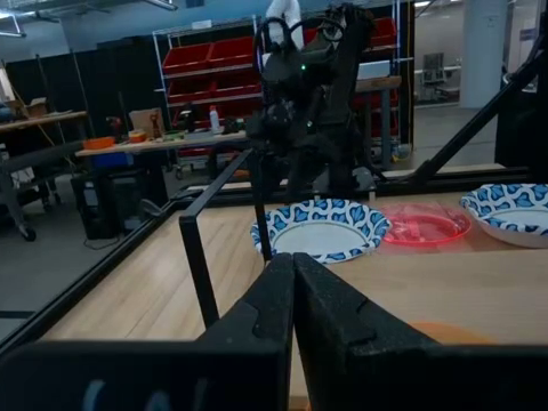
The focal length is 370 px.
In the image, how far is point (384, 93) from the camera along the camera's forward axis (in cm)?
298.2

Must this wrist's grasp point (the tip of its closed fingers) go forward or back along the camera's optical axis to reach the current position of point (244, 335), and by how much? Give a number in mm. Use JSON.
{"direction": "back", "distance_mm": 50}

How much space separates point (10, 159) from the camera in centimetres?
338.8

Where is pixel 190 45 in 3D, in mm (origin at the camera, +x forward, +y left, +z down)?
(3943, 903, -1719)

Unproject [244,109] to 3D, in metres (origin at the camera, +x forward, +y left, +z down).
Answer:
(3.676, 0.292, -0.957)

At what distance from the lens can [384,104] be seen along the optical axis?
301.3 cm

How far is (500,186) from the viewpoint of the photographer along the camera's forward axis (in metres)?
0.581

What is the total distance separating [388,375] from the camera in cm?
4.8

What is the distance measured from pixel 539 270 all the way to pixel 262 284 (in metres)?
0.377

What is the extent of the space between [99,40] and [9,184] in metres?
2.132

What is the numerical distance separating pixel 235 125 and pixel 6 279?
2.203 metres

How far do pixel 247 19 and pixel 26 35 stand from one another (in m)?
2.756

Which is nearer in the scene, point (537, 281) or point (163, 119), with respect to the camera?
point (537, 281)

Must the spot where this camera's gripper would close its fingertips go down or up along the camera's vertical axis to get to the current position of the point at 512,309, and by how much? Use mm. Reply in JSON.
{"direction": "down", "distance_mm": 65}

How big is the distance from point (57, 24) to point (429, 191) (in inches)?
204.64

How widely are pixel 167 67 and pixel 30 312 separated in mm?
2621

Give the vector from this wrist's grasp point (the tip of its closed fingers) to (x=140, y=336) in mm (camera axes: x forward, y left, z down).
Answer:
(282, 151, 121)

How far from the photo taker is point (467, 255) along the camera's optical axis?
39.5cm

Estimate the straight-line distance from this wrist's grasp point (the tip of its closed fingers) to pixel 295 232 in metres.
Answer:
0.468

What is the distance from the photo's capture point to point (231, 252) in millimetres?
569

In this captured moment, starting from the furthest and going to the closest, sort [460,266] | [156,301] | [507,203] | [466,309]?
[507,203]
[156,301]
[460,266]
[466,309]

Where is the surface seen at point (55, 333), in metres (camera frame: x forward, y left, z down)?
(0.415, 0.253, 0.148)

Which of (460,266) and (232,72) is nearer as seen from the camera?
(460,266)

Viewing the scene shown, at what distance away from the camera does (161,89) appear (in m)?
3.946

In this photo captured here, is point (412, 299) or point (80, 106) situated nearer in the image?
point (412, 299)

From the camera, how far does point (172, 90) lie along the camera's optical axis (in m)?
3.859

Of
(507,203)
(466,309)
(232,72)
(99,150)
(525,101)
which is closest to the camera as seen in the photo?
(466,309)
